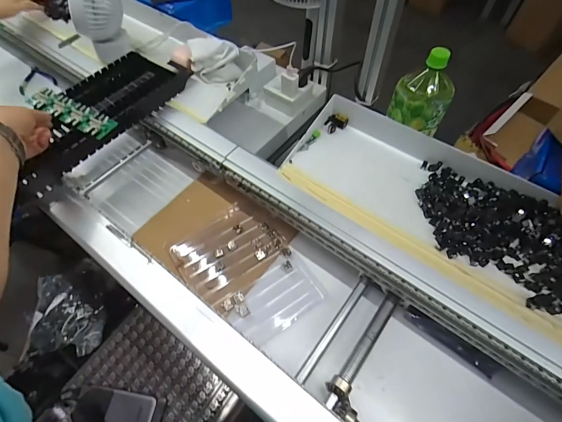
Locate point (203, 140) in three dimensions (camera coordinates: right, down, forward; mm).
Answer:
(-134, -122, 553)

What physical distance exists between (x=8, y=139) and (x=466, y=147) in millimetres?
885

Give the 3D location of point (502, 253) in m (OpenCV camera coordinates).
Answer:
(0.293, 0.056, 0.420)

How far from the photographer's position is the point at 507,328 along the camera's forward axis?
38.1 cm

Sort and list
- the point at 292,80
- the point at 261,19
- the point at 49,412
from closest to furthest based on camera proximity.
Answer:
the point at 49,412, the point at 292,80, the point at 261,19

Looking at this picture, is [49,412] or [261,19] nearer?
[49,412]

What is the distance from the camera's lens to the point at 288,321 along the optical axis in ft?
1.636

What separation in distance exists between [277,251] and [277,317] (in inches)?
4.27

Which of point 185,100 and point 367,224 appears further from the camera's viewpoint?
point 185,100

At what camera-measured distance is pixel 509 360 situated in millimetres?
388

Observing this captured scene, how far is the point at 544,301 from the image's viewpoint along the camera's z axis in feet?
1.260

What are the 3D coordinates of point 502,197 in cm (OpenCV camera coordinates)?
(30.7, -1.8, 44.0)

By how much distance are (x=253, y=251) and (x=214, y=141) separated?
201mm

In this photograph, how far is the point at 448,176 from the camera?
0.489m

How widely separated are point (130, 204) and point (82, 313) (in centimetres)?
24.7

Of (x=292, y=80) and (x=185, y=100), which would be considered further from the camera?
(x=292, y=80)

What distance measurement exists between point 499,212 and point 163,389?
0.612 metres

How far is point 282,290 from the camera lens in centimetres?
52.1

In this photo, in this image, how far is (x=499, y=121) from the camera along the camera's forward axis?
783mm

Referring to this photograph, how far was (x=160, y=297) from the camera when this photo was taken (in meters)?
0.406

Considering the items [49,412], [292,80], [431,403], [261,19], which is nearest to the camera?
[431,403]

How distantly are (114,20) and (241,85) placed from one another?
11.11 inches

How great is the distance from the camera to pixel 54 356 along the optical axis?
75.3 centimetres
